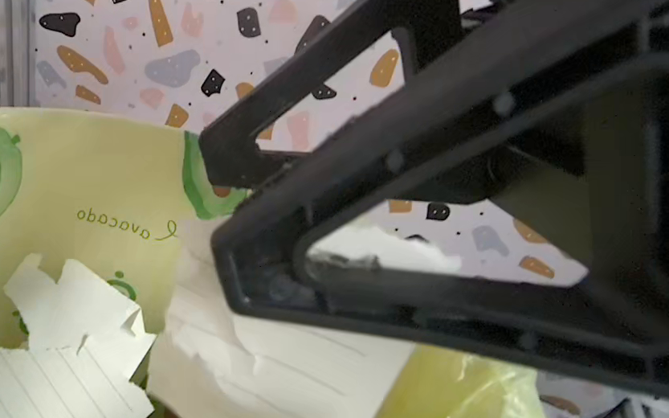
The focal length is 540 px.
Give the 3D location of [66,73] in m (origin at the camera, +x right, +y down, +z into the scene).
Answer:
(-0.290, -0.139, 0.533)

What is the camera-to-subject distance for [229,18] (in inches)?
19.64

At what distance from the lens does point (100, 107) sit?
55.0cm

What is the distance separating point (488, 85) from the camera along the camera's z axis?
81mm

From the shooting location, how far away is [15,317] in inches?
8.33

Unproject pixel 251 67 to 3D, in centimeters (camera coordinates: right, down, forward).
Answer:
(-8.2, -12.8, 52.3)

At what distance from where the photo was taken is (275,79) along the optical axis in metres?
0.133

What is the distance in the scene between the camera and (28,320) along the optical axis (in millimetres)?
205

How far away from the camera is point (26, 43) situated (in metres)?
0.508

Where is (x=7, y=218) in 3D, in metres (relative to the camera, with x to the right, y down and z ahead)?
(-0.133, 0.004, 0.195)

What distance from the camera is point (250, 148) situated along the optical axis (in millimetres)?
138

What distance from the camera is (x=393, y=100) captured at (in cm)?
8.8
